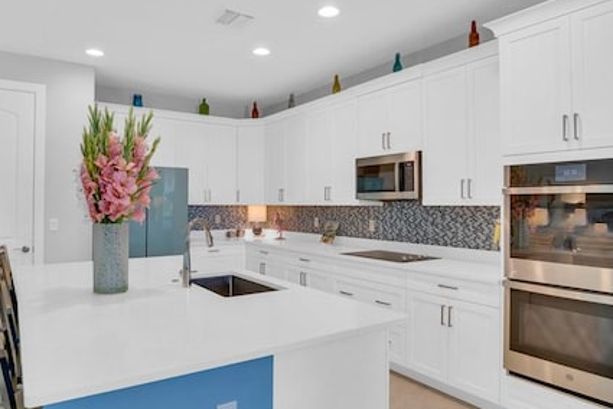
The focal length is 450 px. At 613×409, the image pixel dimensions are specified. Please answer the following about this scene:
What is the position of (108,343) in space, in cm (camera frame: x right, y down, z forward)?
(-63, 44, 141)

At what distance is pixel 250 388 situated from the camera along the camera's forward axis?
4.96 feet

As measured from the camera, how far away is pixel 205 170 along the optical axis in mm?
5504

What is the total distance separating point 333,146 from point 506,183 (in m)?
2.15

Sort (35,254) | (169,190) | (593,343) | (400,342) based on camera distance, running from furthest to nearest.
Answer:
(169,190) > (35,254) > (400,342) > (593,343)

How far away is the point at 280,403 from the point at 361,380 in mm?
367

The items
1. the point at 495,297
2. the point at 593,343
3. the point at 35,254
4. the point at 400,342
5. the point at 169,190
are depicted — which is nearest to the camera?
the point at 593,343

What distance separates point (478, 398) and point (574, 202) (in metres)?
1.43

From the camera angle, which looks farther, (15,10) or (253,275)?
(15,10)

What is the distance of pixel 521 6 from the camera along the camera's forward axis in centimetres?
310

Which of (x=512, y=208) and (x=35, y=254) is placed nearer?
(x=512, y=208)

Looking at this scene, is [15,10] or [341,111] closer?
[15,10]

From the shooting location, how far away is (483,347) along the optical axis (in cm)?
291

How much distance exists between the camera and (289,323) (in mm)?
1669

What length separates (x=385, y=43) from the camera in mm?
3864

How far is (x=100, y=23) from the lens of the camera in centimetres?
337

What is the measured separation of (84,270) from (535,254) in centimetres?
272

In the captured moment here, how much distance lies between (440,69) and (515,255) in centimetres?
158

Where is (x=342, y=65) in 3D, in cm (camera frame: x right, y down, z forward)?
(35, -139, 446)

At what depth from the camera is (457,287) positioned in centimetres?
307

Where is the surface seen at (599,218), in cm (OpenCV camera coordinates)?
(149, 7, 235)

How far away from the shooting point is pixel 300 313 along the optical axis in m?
1.82

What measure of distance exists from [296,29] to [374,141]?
1243mm
